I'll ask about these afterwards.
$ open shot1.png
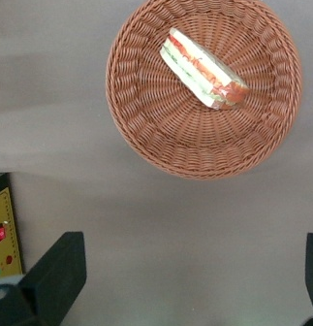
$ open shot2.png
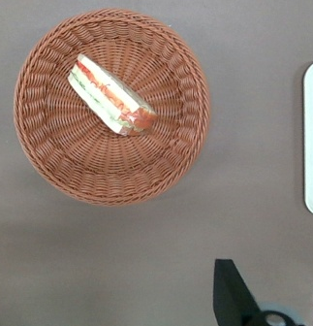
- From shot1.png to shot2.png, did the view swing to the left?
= no
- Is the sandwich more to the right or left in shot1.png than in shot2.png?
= right
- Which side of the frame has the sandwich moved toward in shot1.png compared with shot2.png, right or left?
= right
